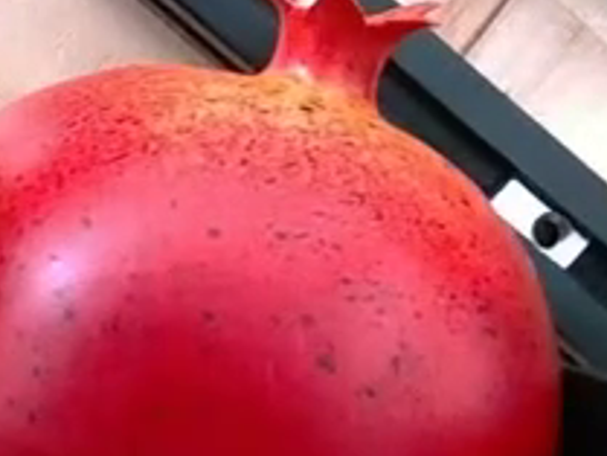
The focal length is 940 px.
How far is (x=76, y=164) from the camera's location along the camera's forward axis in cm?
8.6

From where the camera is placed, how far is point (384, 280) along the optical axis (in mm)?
87

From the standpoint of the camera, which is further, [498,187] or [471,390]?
[498,187]

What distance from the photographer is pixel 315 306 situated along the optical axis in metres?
0.084

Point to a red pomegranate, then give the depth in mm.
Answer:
(201, 396), 82 mm

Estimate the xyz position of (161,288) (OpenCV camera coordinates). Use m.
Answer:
(-0.013, 0.005, 0.082)

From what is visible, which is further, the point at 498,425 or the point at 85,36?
the point at 85,36

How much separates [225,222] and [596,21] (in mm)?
96

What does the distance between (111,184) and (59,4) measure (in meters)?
0.073

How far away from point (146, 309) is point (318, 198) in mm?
19

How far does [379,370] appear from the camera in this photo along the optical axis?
85mm

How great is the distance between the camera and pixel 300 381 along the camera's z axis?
83 millimetres

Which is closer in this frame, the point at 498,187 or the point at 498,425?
the point at 498,425

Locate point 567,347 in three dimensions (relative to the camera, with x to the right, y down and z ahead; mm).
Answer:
(36, 17, 140)

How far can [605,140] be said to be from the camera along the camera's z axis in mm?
159

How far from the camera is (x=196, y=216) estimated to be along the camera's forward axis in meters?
0.084

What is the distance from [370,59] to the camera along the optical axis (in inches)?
4.09
